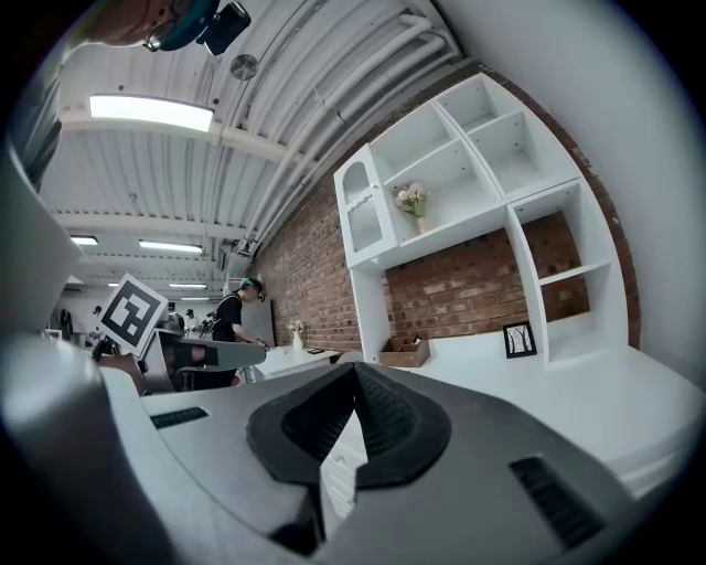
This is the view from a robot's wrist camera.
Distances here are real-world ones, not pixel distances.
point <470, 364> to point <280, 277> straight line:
2.41 metres
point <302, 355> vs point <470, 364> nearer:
point <470, 364>
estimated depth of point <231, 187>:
1.90 metres
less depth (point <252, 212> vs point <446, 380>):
point <446, 380>
